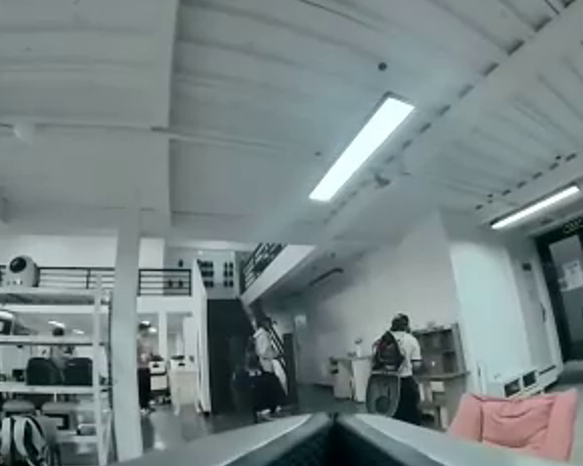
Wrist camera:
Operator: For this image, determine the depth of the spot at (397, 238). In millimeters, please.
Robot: 4300 millimeters
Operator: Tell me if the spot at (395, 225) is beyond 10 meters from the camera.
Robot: no
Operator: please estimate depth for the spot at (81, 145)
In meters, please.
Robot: 2.261 meters
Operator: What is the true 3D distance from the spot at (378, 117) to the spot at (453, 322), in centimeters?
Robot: 277.2 centimeters
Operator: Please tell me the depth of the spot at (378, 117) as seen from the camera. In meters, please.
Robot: 1.710 meters
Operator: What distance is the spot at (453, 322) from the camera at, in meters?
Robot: 3.269 meters
